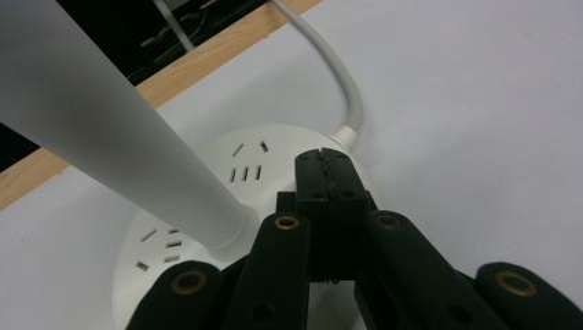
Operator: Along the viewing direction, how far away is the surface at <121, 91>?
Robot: Roughly 2.5 inches
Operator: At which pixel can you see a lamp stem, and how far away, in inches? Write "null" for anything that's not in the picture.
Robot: <103, 129>, 2.5 inches
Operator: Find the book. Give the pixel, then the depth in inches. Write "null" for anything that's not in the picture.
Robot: null
